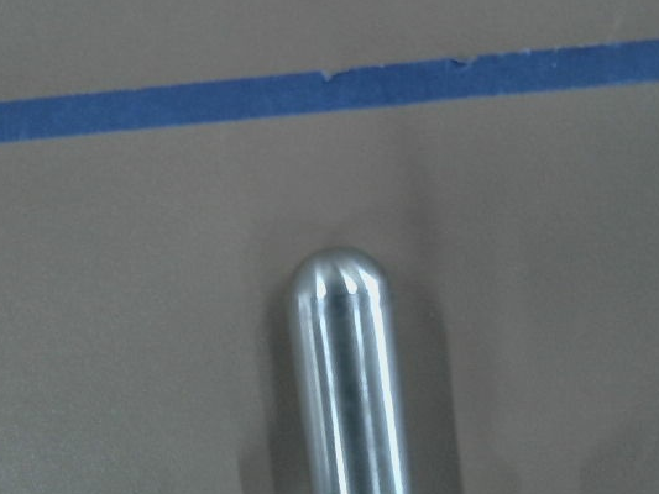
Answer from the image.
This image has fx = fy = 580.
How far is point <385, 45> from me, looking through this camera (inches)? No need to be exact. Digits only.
5

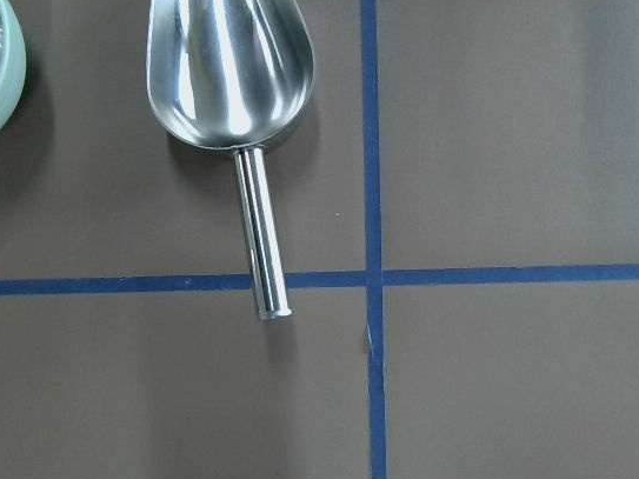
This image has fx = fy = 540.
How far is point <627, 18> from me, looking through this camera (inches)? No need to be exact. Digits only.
14

